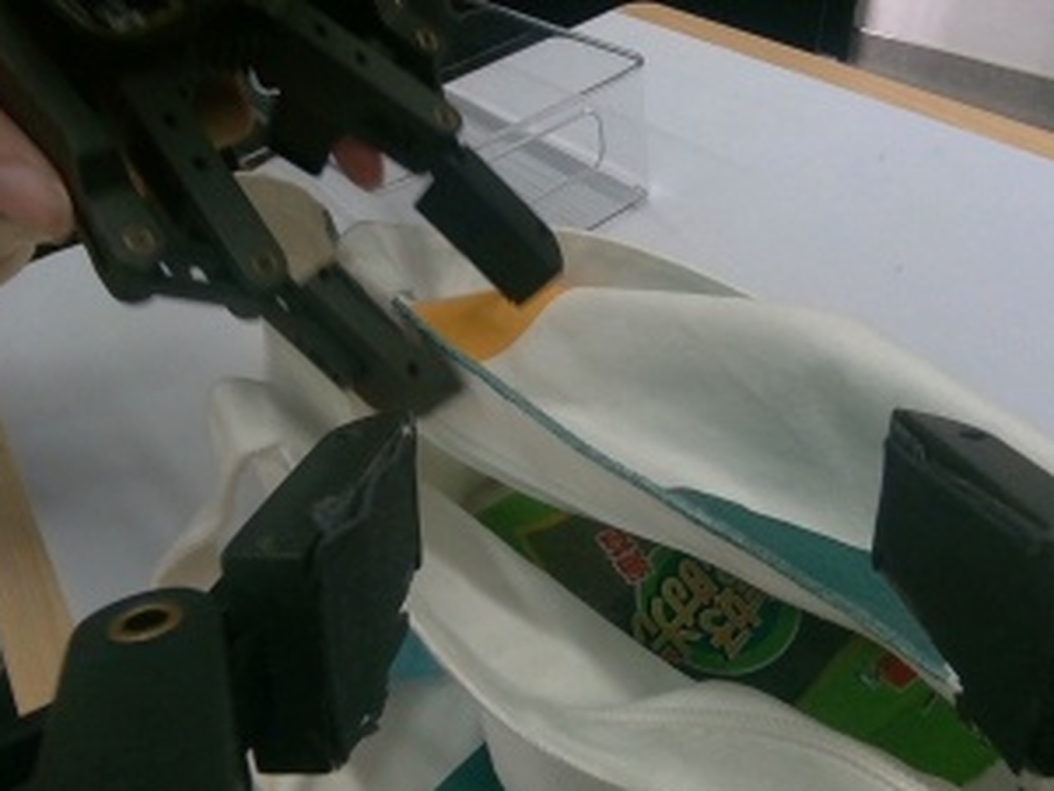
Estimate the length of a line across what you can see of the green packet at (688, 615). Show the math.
Actual span ≈ 16.5 cm
Opposite edges: (476, 514), (992, 759)
Apparent span = sqrt((992 - 476)^2 + (759 - 514)^2) = 571 px
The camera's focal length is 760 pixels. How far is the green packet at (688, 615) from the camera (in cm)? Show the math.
Depth = focal length * actual span / apparent span = 760 * 16.5 / 571 = 22.0 cm
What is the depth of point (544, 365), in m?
0.272
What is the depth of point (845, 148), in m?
0.436
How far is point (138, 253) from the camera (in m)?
0.143
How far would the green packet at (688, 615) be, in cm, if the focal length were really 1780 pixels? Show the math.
Depth = focal length * actual span / apparent span = 1780 * 16.5 / 571 = 51.4 cm
